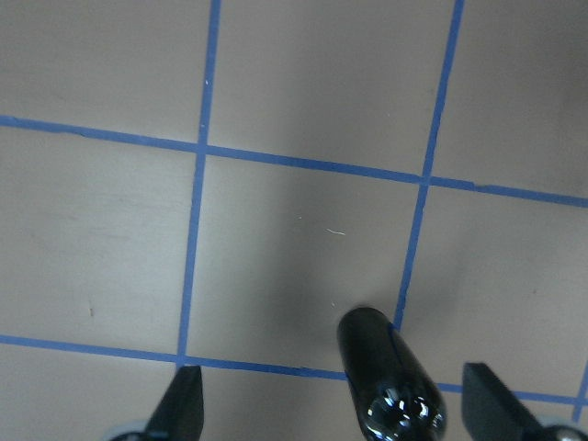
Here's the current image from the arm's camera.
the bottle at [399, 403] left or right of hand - right
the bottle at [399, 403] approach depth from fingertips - 15.5 cm
